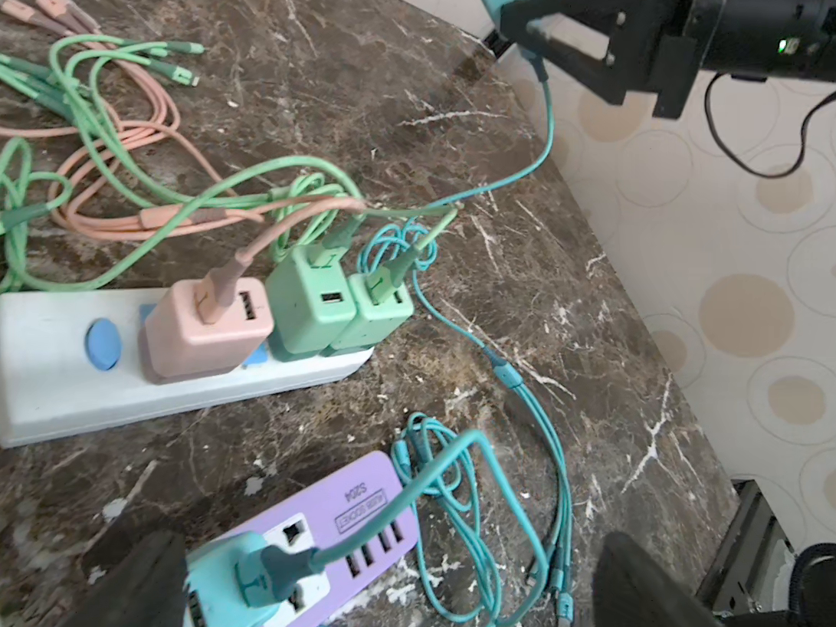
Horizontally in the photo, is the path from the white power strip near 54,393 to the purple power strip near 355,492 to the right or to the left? Right.
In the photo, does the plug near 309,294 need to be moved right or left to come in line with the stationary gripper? Right.
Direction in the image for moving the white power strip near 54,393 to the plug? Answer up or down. Up.
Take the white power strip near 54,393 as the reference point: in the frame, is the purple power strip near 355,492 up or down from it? Down.
